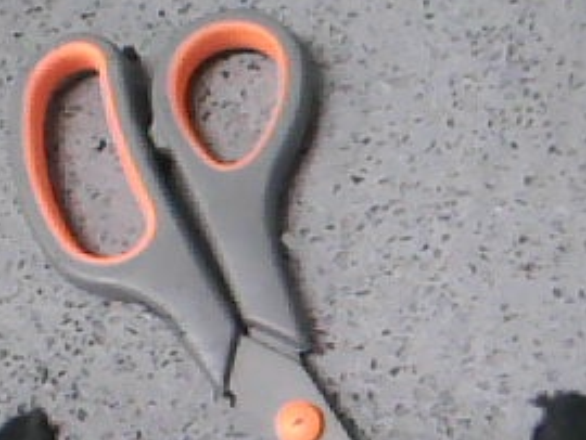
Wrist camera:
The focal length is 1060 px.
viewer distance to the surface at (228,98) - 27 centimetres
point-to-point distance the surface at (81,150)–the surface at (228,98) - 4 centimetres
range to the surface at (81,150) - 27 centimetres
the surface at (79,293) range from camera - 25 centimetres
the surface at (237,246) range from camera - 24 centimetres
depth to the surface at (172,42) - 27 centimetres
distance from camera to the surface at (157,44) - 29 centimetres
